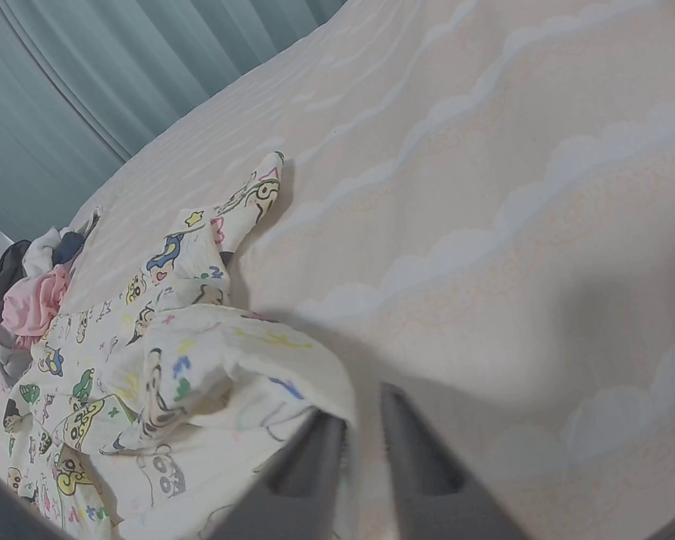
<question>Judge whether the spot at x=359, y=17 lies more than 80 centimetres away from the camera.
[1] Yes
[2] No</question>
<answer>2</answer>
<question>camera to the spot at x=437, y=7 distance pls
[1] 25.0 centimetres
[2] 15.8 centimetres</question>
<answer>2</answer>
<question>Please report the distance between the lens and the spot at x=220, y=123.
[1] 50.6 centimetres
[2] 79.3 centimetres</question>
<answer>1</answer>
<question>I'd like the distance from the camera to the spot at x=235, y=35.
[1] 94.4 centimetres
[2] 44.8 centimetres</question>
<answer>1</answer>
<question>The spot at x=382, y=263 or the spot at x=160, y=114: which one is nearer the camera?
[1] the spot at x=382, y=263
[2] the spot at x=160, y=114</question>
<answer>1</answer>
<question>What distance separates the spot at x=352, y=181 from the camera?
[1] 17.4 centimetres
[2] 30.4 centimetres</question>
<answer>1</answer>
<question>I'd like to know the distance between the spot at x=235, y=35 and the spot at x=359, y=17.
[1] 21.7 centimetres
[2] 101.9 centimetres
[3] 36.4 centimetres
[4] 60.9 centimetres</question>
<answer>2</answer>
